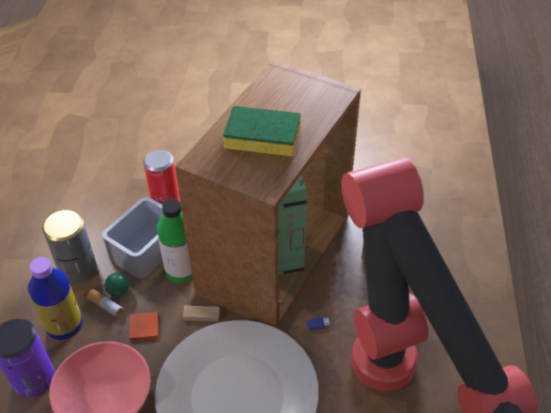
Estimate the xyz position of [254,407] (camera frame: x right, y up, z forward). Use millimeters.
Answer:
(-31, -300, 1069)

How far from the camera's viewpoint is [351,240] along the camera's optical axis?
129.1 cm

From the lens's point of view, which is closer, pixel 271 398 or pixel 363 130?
pixel 271 398

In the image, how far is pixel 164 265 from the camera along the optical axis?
3.991 feet

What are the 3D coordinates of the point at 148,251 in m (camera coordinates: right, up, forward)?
(-0.214, -0.075, 1.210)

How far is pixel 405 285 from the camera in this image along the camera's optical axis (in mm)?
986

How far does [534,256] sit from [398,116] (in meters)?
0.780

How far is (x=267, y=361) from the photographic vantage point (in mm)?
1120

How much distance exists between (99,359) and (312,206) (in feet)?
1.547

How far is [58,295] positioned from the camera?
1.079 m

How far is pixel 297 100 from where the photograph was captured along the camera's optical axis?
1088mm

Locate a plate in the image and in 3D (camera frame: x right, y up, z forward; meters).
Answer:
[237,381], at (-0.059, -0.268, 1.099)

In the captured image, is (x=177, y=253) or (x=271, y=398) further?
(x=177, y=253)

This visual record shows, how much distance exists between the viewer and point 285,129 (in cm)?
100.4

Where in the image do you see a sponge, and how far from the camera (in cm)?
(262, 130), 100.2 cm

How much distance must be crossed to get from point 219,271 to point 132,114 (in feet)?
1.800

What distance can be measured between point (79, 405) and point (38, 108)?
0.734 metres

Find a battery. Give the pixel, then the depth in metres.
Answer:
(105, 303), 1.182 metres

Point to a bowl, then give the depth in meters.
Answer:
(99, 387), 1.094 meters

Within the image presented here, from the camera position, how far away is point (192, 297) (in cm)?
121.0

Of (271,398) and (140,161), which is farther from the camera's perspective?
(140,161)
